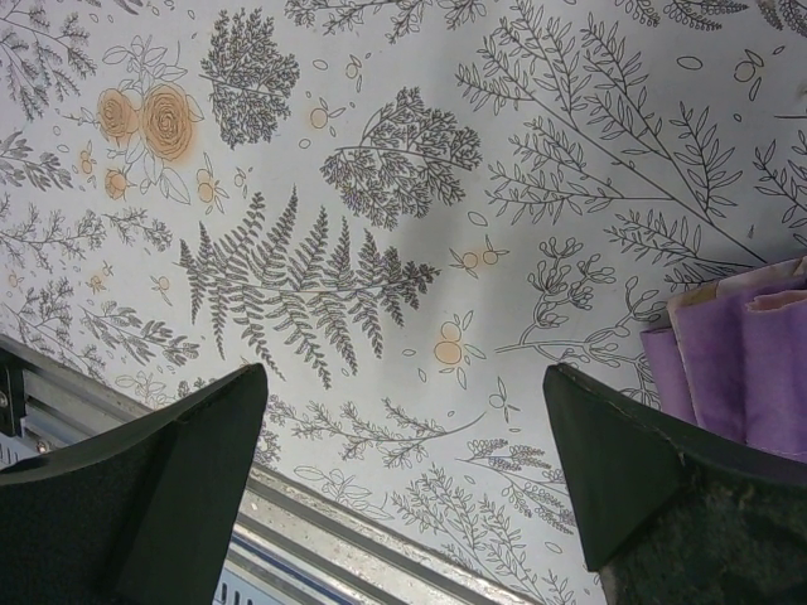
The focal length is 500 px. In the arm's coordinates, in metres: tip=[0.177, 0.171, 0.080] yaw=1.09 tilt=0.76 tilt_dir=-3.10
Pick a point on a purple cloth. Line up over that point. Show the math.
Purple cloth: at (738, 364)
Going straight down, the gripper lands at: (479, 315)
Gap right in the picture ≈ 0.094 m
Gap up in the picture ≈ -0.004 m
Picture right, in the arm's axes = (cos(yaw), sin(yaw)) = (cos(1.09), sin(1.09)) = (0.462, 0.887)
Picture up, in the arm's axes = (-sin(yaw), cos(yaw)) = (-0.887, 0.462)
Move = gap right × picture right + gap up × picture up = 0.094 × (0.462, 0.887) + (-0.004) × (-0.887, 0.462) = (0.047, 0.082) m
Target = tip + move = (0.177, 0.171) + (0.047, 0.082) = (0.224, 0.253) m
Distance to move = √(0.047² + 0.082²) = 0.095 m
Lined up before moving (within 0.02 m)? 0.095 ≥ 0.02, so no
